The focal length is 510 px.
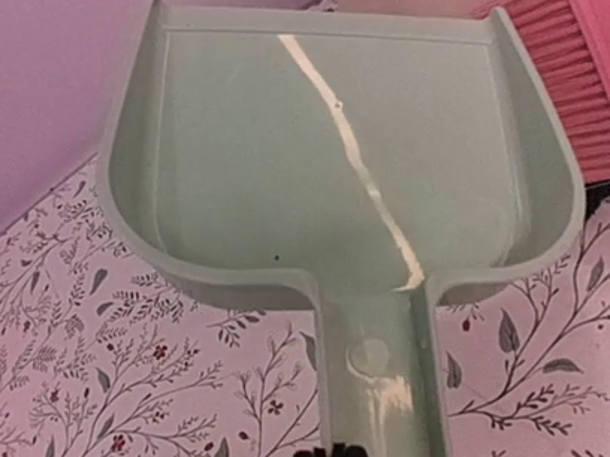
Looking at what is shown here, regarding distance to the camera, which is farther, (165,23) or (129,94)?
(165,23)

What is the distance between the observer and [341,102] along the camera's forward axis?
0.172 m

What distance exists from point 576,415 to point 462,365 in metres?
0.085

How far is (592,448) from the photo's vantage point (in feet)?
0.849

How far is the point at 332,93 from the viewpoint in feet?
0.569

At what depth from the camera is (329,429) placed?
0.337 feet

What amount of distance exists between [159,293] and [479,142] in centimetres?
37.0

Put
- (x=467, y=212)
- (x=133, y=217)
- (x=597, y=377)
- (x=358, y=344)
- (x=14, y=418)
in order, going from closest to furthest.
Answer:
(x=358, y=344) → (x=133, y=217) → (x=467, y=212) → (x=597, y=377) → (x=14, y=418)

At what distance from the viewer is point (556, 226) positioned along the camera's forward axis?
5.19 inches

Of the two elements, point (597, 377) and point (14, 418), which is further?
point (14, 418)

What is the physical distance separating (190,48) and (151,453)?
33.2 centimetres

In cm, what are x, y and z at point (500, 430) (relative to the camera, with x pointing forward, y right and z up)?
(29.0, 12.2, -13.0)

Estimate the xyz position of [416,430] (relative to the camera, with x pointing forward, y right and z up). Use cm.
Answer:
(10.5, 2.4, -4.5)

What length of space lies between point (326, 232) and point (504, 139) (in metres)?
0.073

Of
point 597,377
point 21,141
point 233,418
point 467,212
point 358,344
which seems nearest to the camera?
point 358,344

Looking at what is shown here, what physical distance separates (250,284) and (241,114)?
0.078 m

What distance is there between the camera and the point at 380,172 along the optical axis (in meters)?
0.162

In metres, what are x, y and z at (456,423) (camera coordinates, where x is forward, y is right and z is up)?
(0.305, 0.097, -0.127)

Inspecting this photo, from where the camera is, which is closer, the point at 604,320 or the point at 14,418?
the point at 604,320

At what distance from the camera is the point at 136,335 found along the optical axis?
0.450 meters

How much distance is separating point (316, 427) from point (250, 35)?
0.878 feet

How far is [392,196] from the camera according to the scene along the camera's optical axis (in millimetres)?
159

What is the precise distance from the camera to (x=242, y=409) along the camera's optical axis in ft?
1.215
